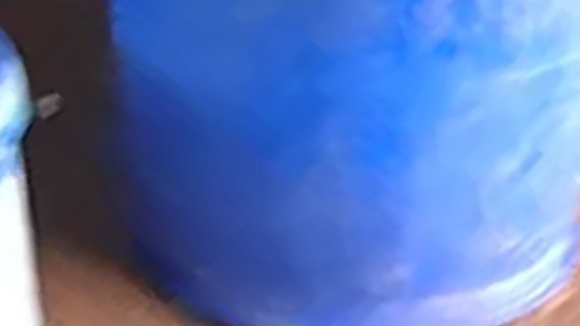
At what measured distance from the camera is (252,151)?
136.3 centimetres

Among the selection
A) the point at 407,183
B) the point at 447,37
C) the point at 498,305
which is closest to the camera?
the point at 447,37

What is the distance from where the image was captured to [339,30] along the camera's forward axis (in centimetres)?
123.9

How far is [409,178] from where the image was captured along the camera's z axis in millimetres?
1279

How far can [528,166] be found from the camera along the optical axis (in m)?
1.33

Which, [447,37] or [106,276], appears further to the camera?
[106,276]

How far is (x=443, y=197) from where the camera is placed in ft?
4.25

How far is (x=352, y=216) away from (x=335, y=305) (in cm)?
10.9

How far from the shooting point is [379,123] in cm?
127.4

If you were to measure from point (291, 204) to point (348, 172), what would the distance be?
0.08 meters

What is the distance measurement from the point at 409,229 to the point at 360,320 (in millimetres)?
128

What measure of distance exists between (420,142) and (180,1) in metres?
0.30

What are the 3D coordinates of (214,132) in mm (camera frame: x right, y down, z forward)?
(-86, -35, 1381)

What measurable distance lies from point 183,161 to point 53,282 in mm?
215

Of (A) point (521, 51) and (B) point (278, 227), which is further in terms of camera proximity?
(B) point (278, 227)

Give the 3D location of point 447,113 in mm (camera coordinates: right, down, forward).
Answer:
(157, -50, 1229)

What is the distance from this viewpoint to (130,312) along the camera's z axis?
1420mm

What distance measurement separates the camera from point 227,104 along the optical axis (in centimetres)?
135.6

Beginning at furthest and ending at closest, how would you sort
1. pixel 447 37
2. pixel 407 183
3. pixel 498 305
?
1. pixel 498 305
2. pixel 407 183
3. pixel 447 37

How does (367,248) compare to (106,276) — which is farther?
(106,276)

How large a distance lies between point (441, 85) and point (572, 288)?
1.513 feet

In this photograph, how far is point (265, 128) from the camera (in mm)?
1340

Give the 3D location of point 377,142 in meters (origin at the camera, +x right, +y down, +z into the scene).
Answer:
(0.092, -0.021, 1.282)
